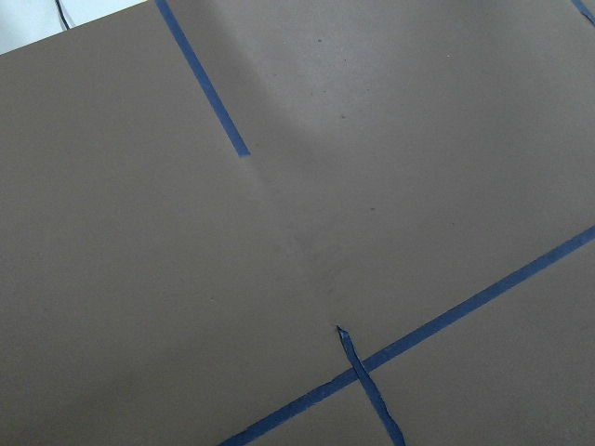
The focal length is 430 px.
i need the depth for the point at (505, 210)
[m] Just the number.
0.389
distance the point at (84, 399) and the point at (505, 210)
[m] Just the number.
0.382
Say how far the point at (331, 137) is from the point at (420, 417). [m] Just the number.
0.248
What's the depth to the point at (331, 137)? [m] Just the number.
0.400
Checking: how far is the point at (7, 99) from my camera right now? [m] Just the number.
0.391
